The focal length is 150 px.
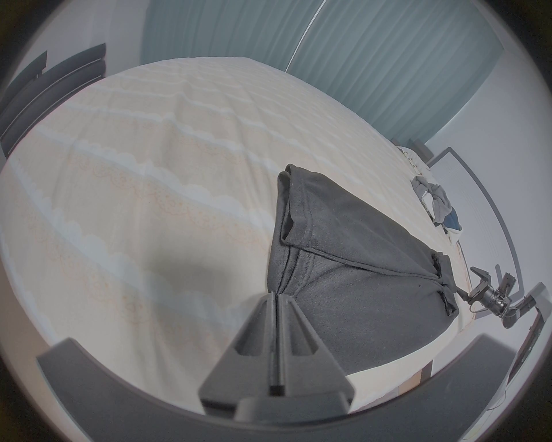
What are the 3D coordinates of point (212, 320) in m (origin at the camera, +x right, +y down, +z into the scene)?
(-0.036, 0.058, 0.073)

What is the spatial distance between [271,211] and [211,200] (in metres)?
0.052

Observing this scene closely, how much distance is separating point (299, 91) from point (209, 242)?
686mm

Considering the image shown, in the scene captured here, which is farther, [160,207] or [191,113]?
[191,113]

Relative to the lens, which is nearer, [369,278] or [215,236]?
[215,236]

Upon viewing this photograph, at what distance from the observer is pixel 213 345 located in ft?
0.216

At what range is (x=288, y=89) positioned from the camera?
0.427 m

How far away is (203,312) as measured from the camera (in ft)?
0.241

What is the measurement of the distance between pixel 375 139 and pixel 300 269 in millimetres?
869

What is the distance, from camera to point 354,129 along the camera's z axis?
48.3 centimetres

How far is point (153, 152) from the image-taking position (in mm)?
106

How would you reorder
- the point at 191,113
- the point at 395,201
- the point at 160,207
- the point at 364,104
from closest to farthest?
the point at 160,207 → the point at 191,113 → the point at 395,201 → the point at 364,104

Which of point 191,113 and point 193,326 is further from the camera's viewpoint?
point 191,113

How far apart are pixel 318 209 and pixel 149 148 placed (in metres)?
0.176

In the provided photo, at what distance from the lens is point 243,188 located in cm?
13.3

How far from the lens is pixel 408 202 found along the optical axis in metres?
0.352

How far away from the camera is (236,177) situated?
13.6cm

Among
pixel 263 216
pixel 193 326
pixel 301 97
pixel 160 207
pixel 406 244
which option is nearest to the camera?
pixel 193 326

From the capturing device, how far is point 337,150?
0.274 meters

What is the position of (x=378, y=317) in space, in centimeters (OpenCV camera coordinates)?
(11.3, 10.5, 12.4)

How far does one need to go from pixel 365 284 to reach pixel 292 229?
10.3cm

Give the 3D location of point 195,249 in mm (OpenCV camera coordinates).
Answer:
(-51, 19, 89)
